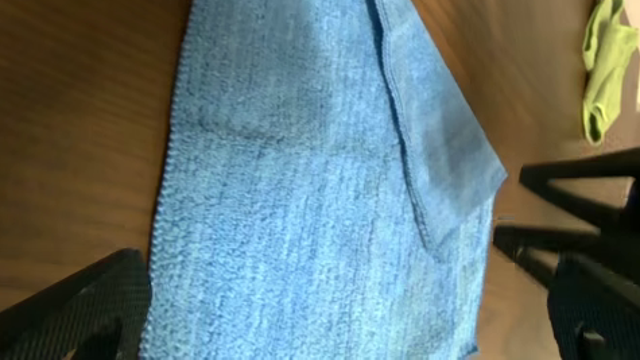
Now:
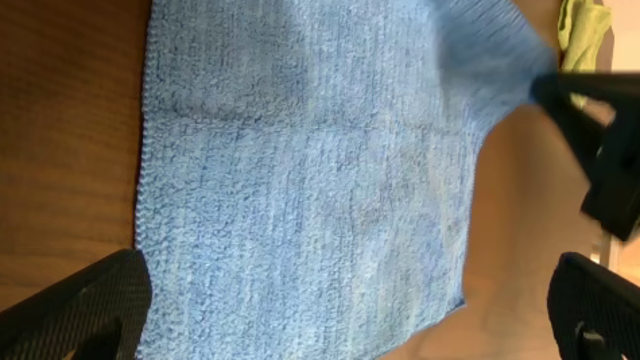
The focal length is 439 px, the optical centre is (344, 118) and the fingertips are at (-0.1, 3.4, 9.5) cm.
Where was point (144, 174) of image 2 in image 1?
[166, 185]
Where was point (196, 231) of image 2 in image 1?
[211, 248]
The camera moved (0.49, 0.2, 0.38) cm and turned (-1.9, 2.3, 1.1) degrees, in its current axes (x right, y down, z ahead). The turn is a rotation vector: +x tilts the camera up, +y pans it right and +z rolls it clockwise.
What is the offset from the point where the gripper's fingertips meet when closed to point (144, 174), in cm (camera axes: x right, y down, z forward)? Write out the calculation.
Same point in image 1: (166, 185)
Lens distortion: small
Corrected for the turn = (166, 185) rotated by (1.9, -2.3, -1.1) degrees = (147, 175)
Shift in x = 147 − 144 = 3 px, too small to triangulate
Estimated depth ≈ 16.8 cm
Right of the camera = (x − centre x) × depth ÷ focal length = (144 − 344) × 16.8 ÷ 439 = -7.7 cm
Down from the camera = (y − centre y) × depth ÷ focal length = (174 − 118) × 16.8 ÷ 439 = 2.1 cm
From the fingertips = (right, down, depth) − fingertips = (-7.7, 2.1, 16.8) − (-0.1, 3.4, 9.5) = (-7.6, -1.3, 7.3) cm
If I closed now, would that point be between the fingertips? no
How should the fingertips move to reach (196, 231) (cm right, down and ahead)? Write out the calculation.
Same point in image 1: (211, 248)
Lens distortion: too large to triangulate
Estimated depth ≈ 18.7 cm
Right of the camera = (x − centre x) × depth ÷ focal length = (196 − 344) × 18.7 ÷ 439 = -6.3 cm
Down from the camera = (y − centre y) × depth ÷ focal length = (231 − 118) × 18.7 ÷ 439 = 4.8 cm
From the fingertips = (right, down, depth) − fingertips = (-6.3, 4.8, 18.7) − (-0.1, 3.4, 9.5) = (-6.2, 1.4, 9.2) cm
If I closed now, would that point be between the fingertips? no
